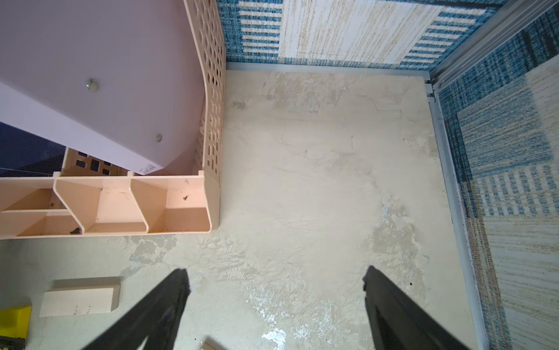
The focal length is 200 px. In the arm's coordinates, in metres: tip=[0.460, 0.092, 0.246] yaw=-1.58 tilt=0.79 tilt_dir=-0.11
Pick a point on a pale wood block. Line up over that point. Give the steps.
Pale wood block: at (78, 300)
Going straight down, the gripper lands at: (262, 257)
Gap right in the picture ≈ -0.246 m
Gap up in the picture ≈ -0.052 m
Picture right, in the arm's axes = (cos(yaw), sin(yaw)) = (cos(-1.58), sin(-1.58)) = (-0.009, -1.000)
Picture up, in the arm's axes = (-sin(yaw), cos(yaw)) = (1.000, -0.009)
Move = gap right × picture right + gap up × picture up = -0.246 × (-0.009, -1.000) + (-0.052) × (1.000, -0.009) = (-0.050, 0.246) m
Target = tip + move = (0.460, 0.092) + (-0.050, 0.246) = (0.410, 0.338) m
Length of the move = √((-0.050)² + 0.246²) = 0.251 m
Lined up already (within 0.02 m)? 0.251 ≥ 0.02, so no
